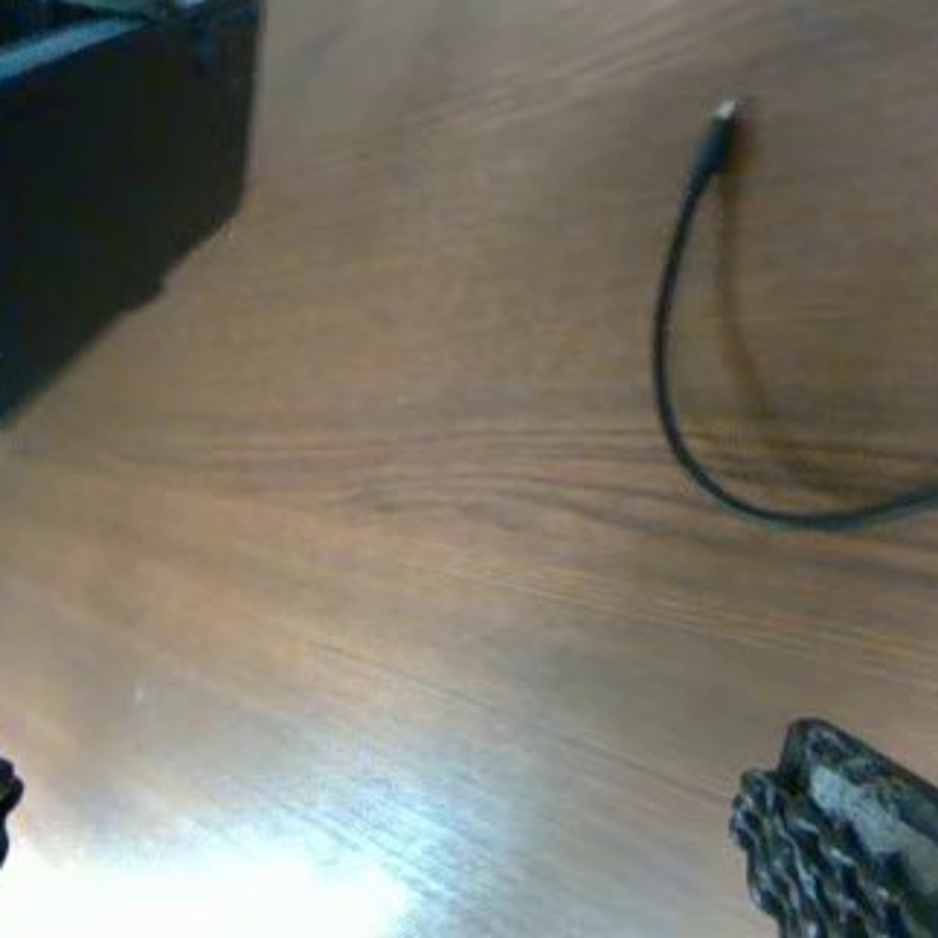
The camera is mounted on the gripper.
Input: Tell me how far the end effector's fingertips are from the phone at 85,126.
Output: 6.4 in
